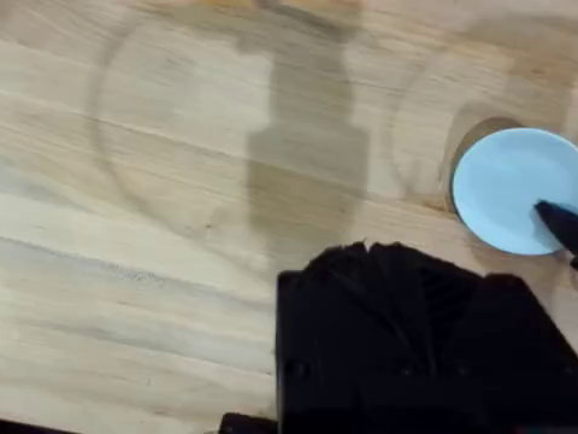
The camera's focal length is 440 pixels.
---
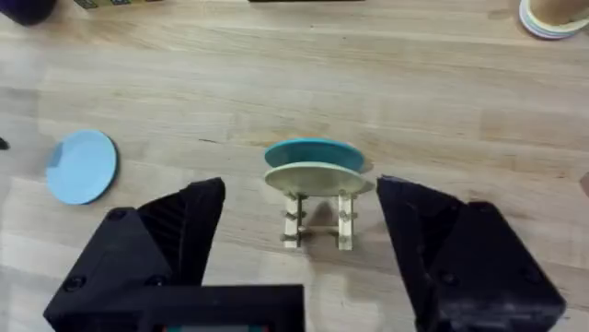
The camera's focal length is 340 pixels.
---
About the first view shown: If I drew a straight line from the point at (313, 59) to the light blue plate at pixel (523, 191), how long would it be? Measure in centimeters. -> About 23.1 cm apart.
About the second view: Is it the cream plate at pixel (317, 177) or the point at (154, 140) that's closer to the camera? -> The cream plate at pixel (317, 177).
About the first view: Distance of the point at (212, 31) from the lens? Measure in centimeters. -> Looks like 38.3 cm.
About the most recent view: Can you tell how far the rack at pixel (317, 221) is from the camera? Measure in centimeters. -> I'd estimate 43.7 cm.
